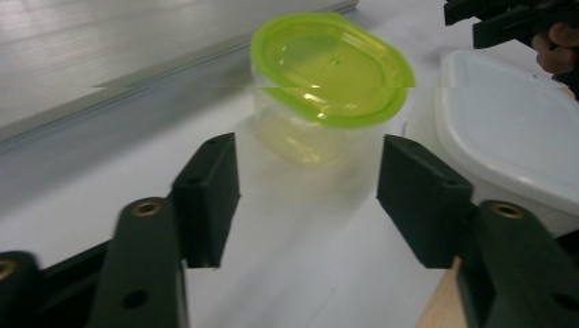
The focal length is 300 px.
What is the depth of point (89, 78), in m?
0.197
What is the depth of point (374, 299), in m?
0.167
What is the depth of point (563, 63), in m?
0.257
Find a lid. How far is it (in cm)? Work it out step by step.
Location: (340, 71)
Edge pixels: (259, 28), (397, 110)
Size in pixels = sqrt((397 - 259)**2 + (110 - 28)**2) = 161 px
Real size ~ 9.9 cm
Depth = focal length * real size / size in pixels = 300 * 9.9 / 161 = 18.4 cm
